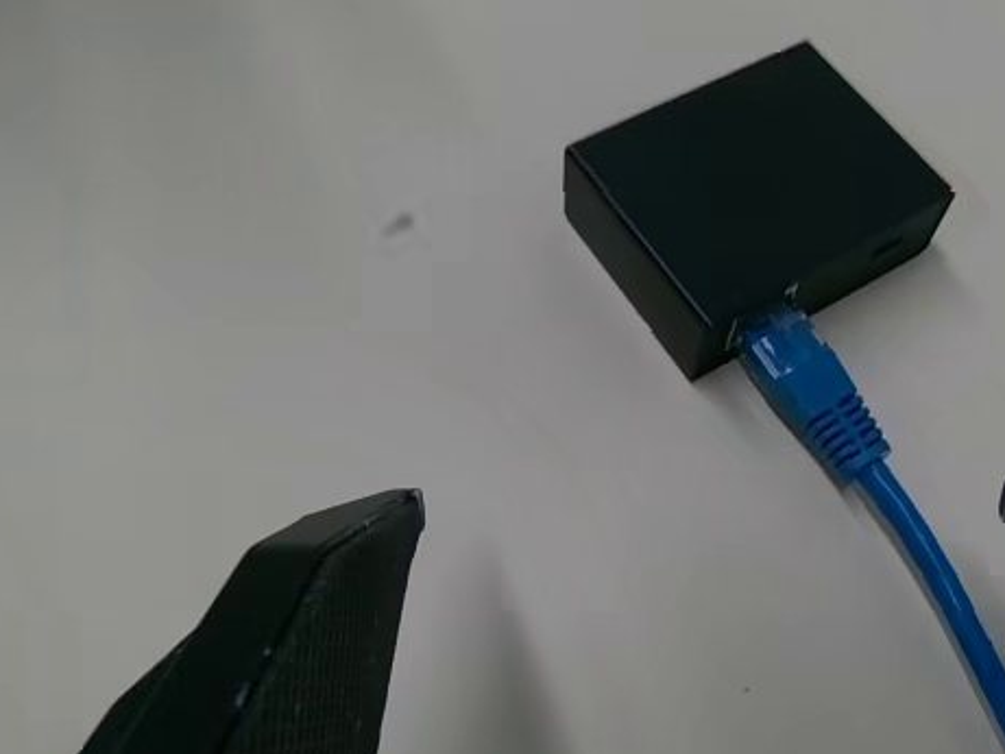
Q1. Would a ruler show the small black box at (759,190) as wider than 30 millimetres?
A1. Yes

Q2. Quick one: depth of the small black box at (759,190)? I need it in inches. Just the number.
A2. 5.8

